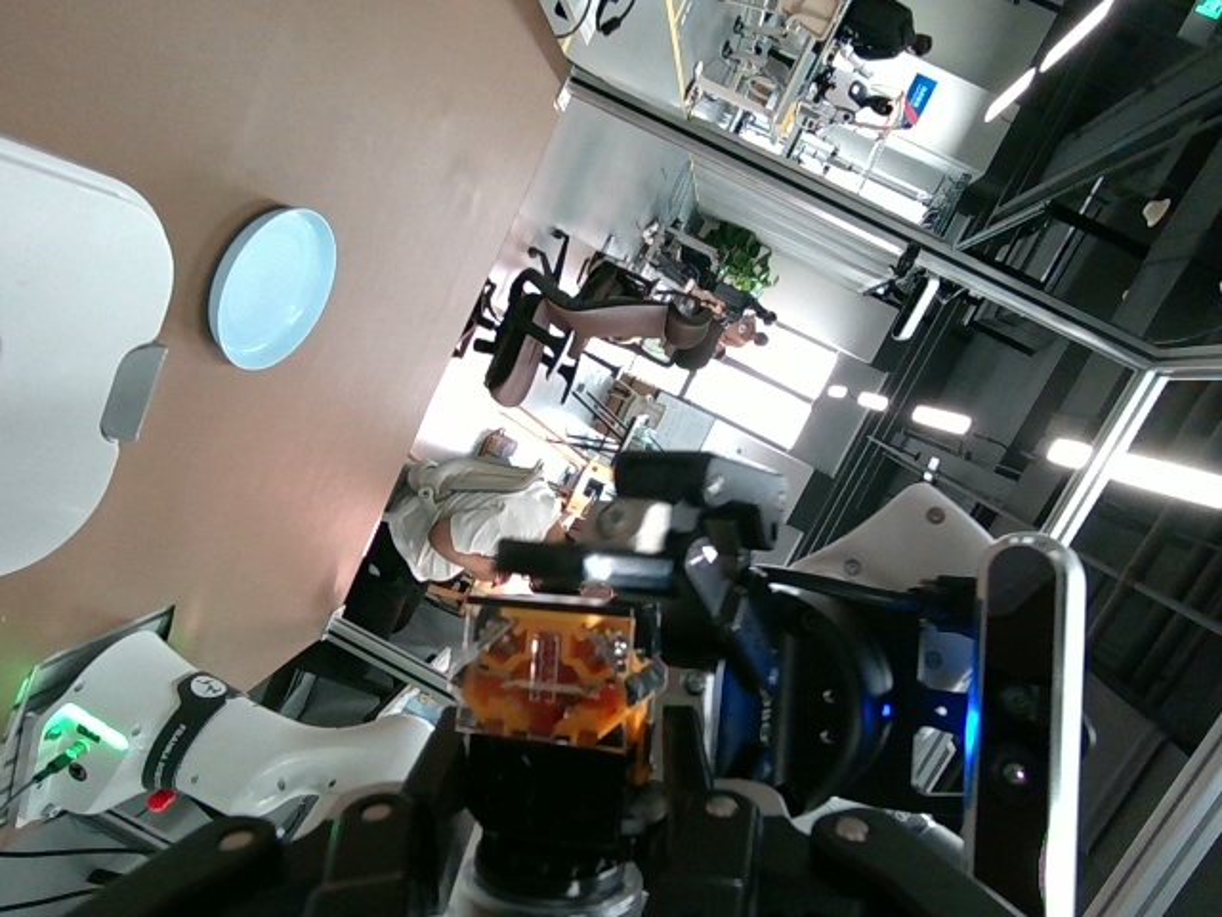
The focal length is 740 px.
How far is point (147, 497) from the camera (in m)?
0.770
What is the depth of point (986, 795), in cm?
17.1
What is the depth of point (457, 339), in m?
1.420
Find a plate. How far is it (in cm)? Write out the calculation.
Position in the image: (273, 277)
Endpoints: (233, 363), (309, 211)
Apparent span = √((309 − 233)² + (363 − 211)²) = 170 px
Actual span ≈ 18.0 cm
Distance = focal length × actual span ÷ apparent span = 740 × 18.0 ÷ 170 = 78.4 cm
